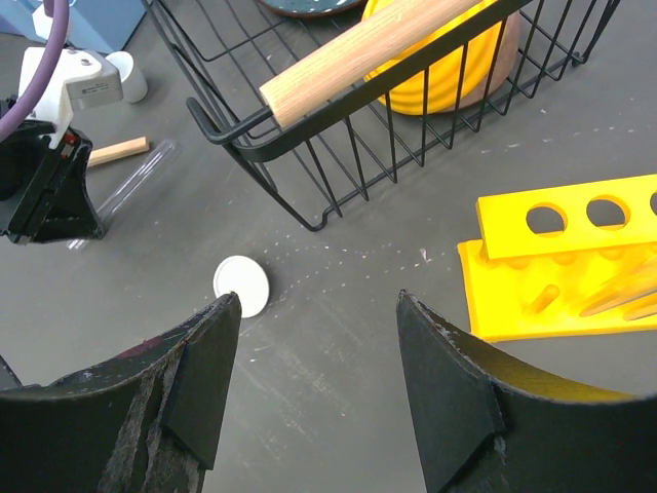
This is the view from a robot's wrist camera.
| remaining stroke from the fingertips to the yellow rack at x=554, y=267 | 9.5 cm |
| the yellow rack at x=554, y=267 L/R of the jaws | right |
